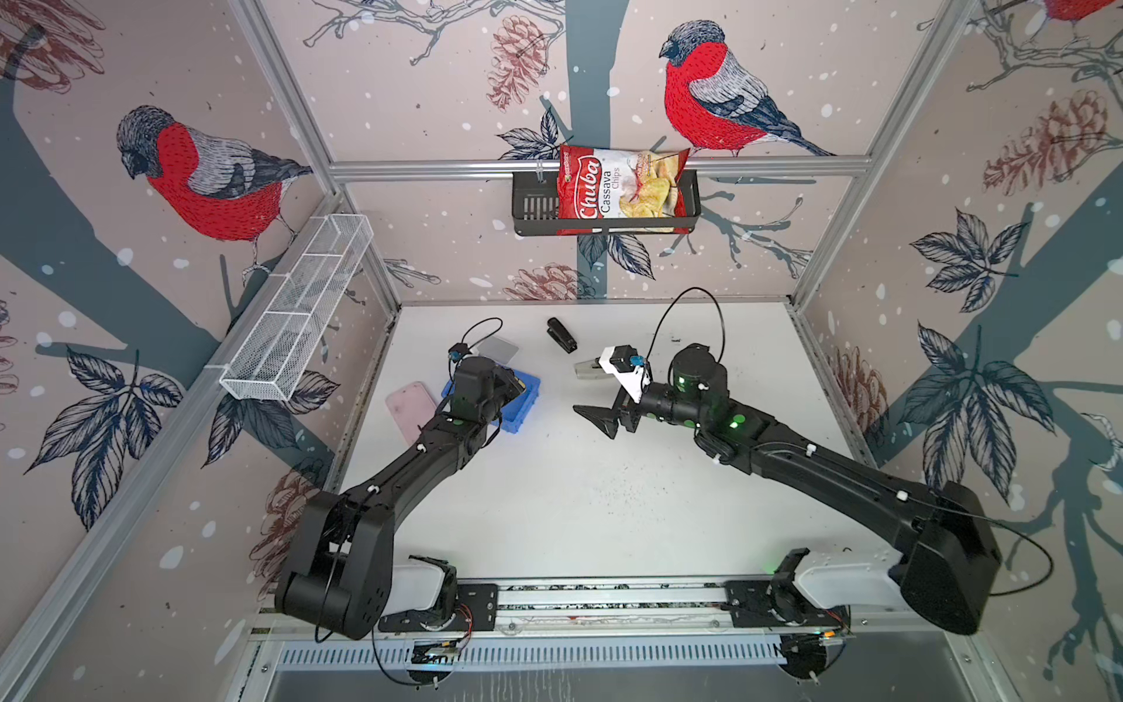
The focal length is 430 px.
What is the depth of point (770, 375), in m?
1.07
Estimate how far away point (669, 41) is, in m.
0.80
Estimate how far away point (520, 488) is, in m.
0.91
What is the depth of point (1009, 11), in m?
0.65
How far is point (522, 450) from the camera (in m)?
0.99
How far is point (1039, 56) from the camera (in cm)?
60.6
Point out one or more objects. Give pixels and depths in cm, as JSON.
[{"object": "red cassava chips bag", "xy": [592, 182], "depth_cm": 89.0}, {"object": "black stapler", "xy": [567, 342], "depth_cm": 110.3}, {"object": "white wire mesh shelf", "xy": [266, 364], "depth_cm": 70.7}]
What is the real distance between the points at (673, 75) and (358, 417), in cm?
104.9
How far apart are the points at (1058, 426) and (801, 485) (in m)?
0.42
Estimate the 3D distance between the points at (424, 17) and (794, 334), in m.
1.11
